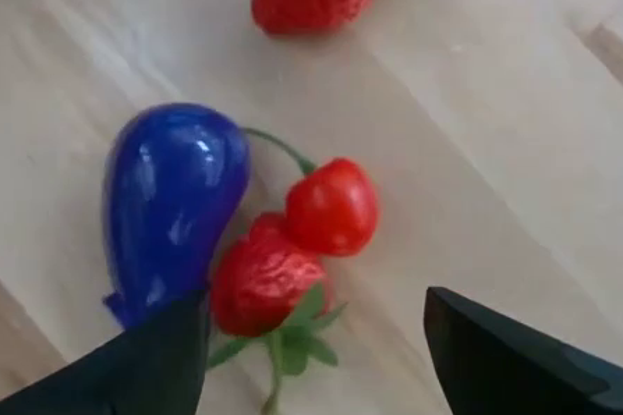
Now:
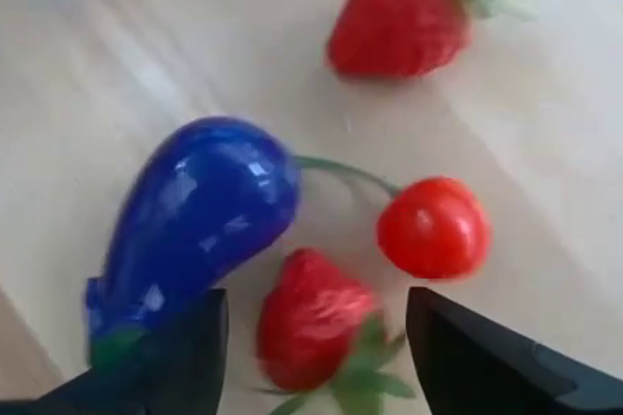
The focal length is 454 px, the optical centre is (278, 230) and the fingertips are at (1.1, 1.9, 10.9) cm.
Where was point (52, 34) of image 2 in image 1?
[2, 15]
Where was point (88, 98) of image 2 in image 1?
[42, 76]
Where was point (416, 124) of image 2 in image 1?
[341, 77]
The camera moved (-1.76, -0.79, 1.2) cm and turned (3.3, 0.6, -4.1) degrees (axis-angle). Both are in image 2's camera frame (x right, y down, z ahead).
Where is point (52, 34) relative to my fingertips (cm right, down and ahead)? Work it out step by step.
In image 1: (2, 15)
Lens distortion: small
With the camera's turn undone = (2, 15) rotated by (-3.3, -0.6, 4.1) degrees = (18, 26)
Shift in x = 18 − 52 = -34 px
Pixels from centre = 18 − 278 = -260 px
Depth = (focal length × move right − pixels from centre × move ahead) / shift = (454 × (-1.76) − (-260) × 1.2) / (-34) = (-799.04 − (-312)) / (-34) = -487.04 / (-34) = 14.3 cm
Right of the camera ≈ -7.2 cm
Down from the camera ≈ -6.3 cm
Offset = (right, down, depth) − fingertips = (-7.2, -6.3, 14.3) − (1.1, 1.9, 10.9) = (-8.3, -8.2, 3.4) cm
Is that point where the fingertips would close? no
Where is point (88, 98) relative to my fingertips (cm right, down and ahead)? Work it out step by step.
In image 1: (42, 76)
Lens distortion: small
With the camera's turn undone = (42, 76) rotated by (-3.3, -0.6, 4.1) degrees = (51, 88)
Shift in x = 51 − 88 = -37 px
Pixels from centre = 51 − 278 = -227 px
Depth = (focal length × move right − pixels from centre × move ahead) / shift = (454 × (-1.76) − (-227) × 1.2) / (-37) = (-799.04 − (-272.4)) / (-37) = -526.64 / (-37) = 14.2 cm
Right of the camera = (x − centre x) × depth / focal length = (88 − 278) × 14.2 / 454 = -5.9 cm
Down from the camera = (y − centre y) × depth / focal length = (98 − 230) × 14.2 / 454 = -4.1 cm
Offset = (right, down, depth) − fingertips = (-5.9, -4.1, 14.2) − (1.1, 1.9, 10.9) = (-7.0, -6.0, 3.3) cm
Is that point where the fingertips would close? no
